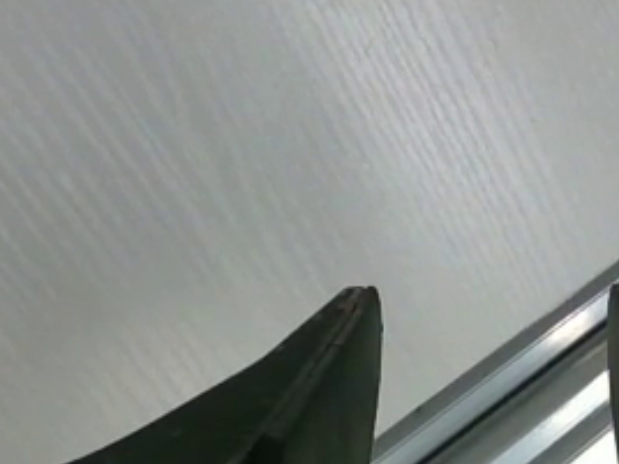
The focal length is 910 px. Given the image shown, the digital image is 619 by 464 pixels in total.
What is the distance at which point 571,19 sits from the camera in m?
0.268

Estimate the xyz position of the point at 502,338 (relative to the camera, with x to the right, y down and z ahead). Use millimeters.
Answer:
(60, 33, 278)

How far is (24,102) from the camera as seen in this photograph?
234 mm

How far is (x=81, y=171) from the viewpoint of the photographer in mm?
240

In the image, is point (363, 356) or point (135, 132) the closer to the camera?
point (363, 356)

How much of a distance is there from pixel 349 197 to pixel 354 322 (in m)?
0.134

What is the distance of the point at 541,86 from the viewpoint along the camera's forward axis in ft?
0.881

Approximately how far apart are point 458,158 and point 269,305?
6.9cm

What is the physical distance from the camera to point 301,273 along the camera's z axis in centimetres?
25.8

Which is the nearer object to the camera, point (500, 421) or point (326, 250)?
point (326, 250)

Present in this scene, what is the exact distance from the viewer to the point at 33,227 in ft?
0.783

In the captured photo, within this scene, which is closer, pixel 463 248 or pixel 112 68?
pixel 112 68

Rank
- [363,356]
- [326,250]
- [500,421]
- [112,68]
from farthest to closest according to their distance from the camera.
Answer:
[500,421], [326,250], [112,68], [363,356]

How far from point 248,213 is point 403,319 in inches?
2.20

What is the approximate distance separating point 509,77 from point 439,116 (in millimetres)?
26

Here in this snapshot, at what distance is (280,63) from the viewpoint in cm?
24.8

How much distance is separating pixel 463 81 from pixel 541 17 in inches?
1.30

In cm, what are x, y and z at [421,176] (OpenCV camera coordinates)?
(3.3, -1.6, 26.3)

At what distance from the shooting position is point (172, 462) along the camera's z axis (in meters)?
0.082

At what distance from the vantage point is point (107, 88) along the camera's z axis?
23.8 centimetres

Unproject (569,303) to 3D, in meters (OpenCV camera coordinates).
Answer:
(0.083, 0.023, 0.283)

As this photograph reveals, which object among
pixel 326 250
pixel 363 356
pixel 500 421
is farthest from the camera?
pixel 500 421
